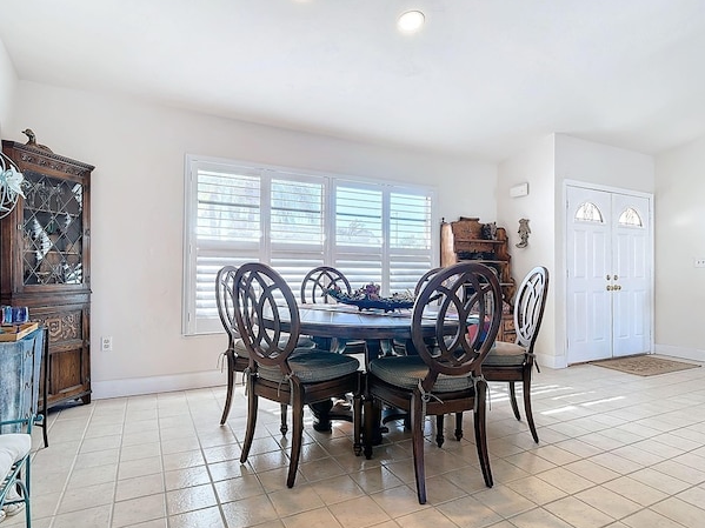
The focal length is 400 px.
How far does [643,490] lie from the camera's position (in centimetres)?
197

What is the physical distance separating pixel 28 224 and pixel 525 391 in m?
3.51

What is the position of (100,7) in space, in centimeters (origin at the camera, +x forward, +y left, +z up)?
(253, 157, 160)

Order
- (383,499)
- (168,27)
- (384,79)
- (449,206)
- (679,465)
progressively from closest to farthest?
(383,499) → (679,465) → (168,27) → (384,79) → (449,206)

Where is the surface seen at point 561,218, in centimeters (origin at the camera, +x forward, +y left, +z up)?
(468, -240, 53)

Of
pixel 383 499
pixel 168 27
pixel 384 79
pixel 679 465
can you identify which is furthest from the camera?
pixel 384 79

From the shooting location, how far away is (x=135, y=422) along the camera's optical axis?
2.80m

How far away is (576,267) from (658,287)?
1.72m

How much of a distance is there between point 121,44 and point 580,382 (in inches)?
190

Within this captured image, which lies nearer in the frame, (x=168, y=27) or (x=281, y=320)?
(x=281, y=320)

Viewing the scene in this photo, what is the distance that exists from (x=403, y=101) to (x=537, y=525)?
3.39m

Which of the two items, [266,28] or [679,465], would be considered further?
[266,28]

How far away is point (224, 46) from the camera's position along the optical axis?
9.55 ft

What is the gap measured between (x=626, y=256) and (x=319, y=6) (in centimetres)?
489

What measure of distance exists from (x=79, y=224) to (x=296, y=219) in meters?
1.84

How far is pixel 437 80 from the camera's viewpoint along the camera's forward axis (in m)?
3.54

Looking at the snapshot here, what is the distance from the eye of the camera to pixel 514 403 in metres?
2.82

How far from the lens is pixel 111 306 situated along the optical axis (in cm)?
337

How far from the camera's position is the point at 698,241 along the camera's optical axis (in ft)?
16.8

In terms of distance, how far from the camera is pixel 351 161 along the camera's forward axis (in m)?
4.47

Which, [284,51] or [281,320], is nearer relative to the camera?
[281,320]

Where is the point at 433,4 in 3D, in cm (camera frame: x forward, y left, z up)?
(271, -54, 173)

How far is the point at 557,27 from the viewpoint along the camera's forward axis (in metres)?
3.01
